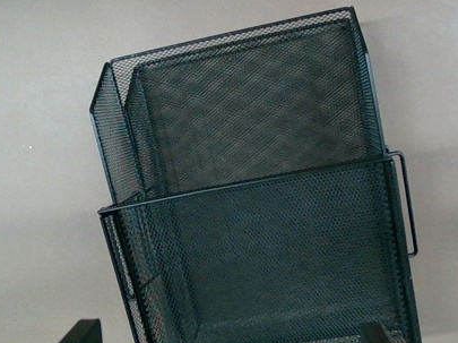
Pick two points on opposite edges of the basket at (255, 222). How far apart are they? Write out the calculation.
Real size ≈ 25.4 cm
Opposite edges: (111, 254), (398, 190)
Size in the image = √((398 − 111)² + (254 − 190)²) = 294 px
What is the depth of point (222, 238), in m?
0.520
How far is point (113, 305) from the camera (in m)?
0.553
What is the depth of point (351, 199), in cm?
49.7
